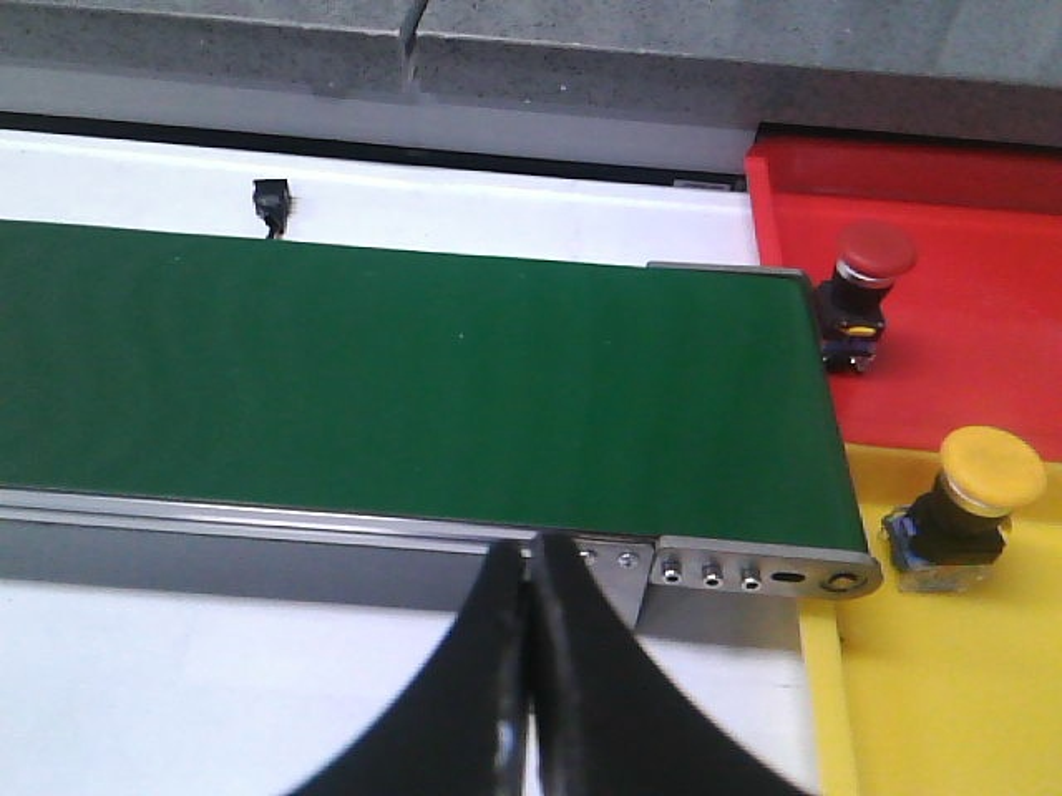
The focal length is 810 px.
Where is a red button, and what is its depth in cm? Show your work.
Pixel: (875, 247)
Edges: (840, 249), (915, 249)
Size in pixels = 915 - 840 = 75 px
Physical size ≈ 3.4 cm
Distance = focal length · physical size / size in pixels = 810 · 3.4 / 75 = 36.7 cm
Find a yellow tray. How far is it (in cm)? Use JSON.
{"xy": [935, 687], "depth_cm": 32.8}
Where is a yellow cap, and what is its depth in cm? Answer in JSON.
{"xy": [993, 471], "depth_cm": 30.9}
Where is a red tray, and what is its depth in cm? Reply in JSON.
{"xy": [971, 344], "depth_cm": 46.1}
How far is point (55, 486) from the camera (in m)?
0.30
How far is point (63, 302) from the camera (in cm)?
36.4
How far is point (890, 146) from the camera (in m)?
0.52
